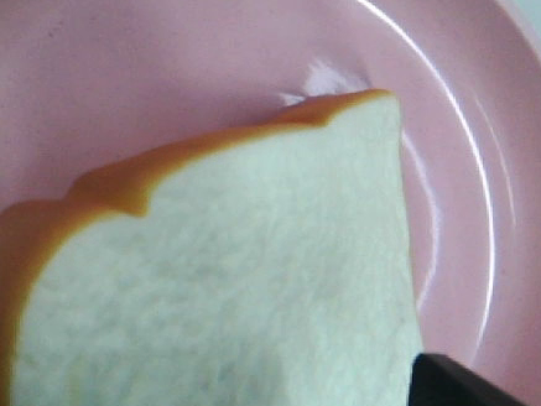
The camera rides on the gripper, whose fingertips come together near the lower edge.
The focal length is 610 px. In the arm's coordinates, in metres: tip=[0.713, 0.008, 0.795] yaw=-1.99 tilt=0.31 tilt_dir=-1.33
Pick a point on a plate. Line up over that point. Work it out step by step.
Plate: pixel (37, 77)
Where the gripper would land: (143, 316)
Offset right in the image ≈ -0.028 m
Offset up in the image ≈ 0.064 m
Image right, in the arm's axes = (cos(yaw), sin(yaw)) = (cos(-1.99), sin(-1.99)) = (-0.407, -0.913)
Image up, in the arm's axes = (-sin(yaw), cos(yaw)) = (0.913, -0.407)
Move = offset right × image right + offset up × image up = -0.028 × (-0.407, -0.913) + 0.064 × (0.913, -0.407) = (0.070, 0.000) m
Goal = tip + move = (0.713, 0.008) + (0.070, 0.000) = (0.783, 0.008) m
Distance to move = √(0.070² + 0.000²) = 0.070 m
Lined up before the move (within 0.02 m)? 0.070 ≥ 0.02, so no
